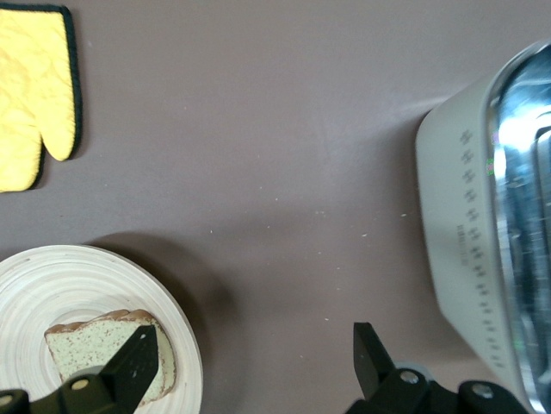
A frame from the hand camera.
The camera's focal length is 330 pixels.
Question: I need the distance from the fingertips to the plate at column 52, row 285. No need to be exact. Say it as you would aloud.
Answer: three hundred seventy-four millimetres

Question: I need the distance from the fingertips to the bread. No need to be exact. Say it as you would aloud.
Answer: three hundred fifty-three millimetres

